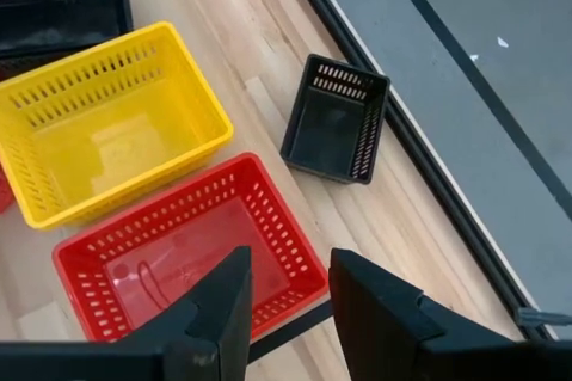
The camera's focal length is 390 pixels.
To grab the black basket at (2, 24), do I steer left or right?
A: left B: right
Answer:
A
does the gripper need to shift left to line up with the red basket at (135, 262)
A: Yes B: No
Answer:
A
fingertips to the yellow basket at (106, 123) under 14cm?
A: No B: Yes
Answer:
A
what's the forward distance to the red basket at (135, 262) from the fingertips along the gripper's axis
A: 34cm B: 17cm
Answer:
B
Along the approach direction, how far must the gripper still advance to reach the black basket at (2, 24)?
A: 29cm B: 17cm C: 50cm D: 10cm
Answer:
A
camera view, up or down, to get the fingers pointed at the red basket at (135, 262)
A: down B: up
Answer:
A
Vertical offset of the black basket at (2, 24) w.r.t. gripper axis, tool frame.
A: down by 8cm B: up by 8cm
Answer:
B
